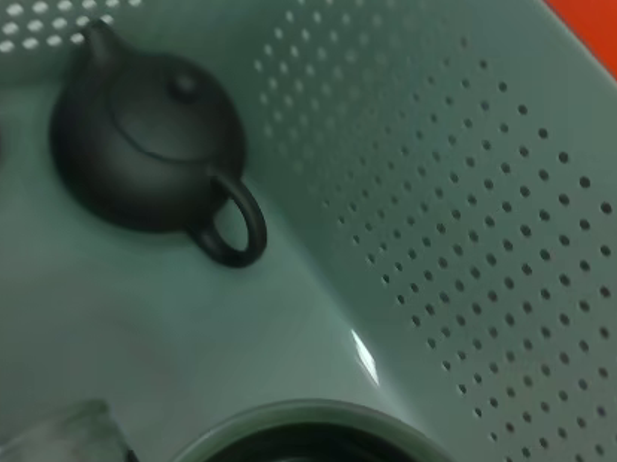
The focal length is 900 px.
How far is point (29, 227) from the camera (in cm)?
34.5
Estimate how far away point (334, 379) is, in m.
0.360
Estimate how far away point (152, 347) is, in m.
0.336
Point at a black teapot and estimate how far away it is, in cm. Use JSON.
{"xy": [146, 131], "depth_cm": 34.2}
